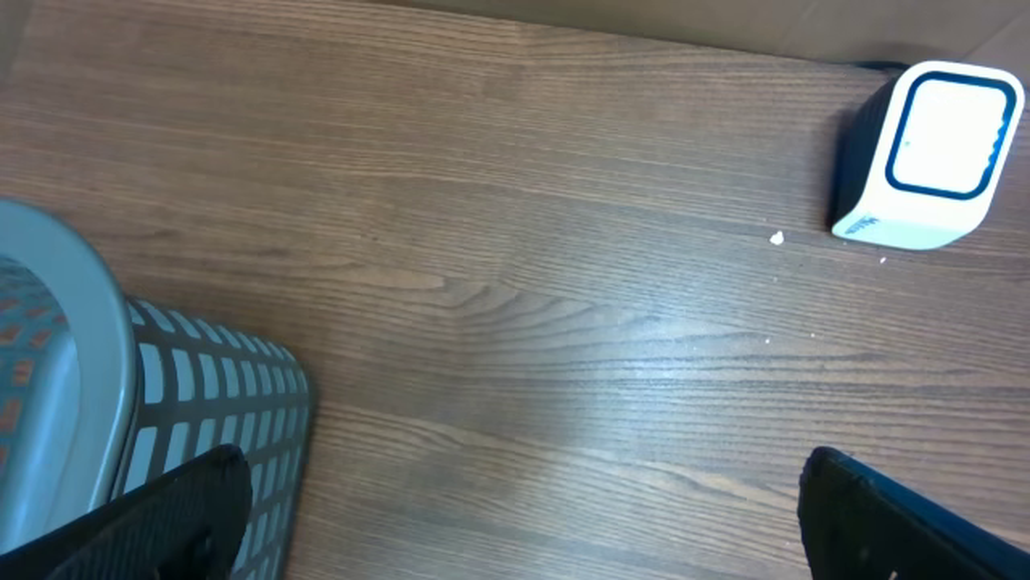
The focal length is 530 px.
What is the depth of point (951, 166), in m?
0.38
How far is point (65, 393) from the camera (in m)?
0.36
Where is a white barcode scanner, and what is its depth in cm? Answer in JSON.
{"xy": [927, 142], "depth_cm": 37.9}
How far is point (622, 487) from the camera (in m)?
0.43
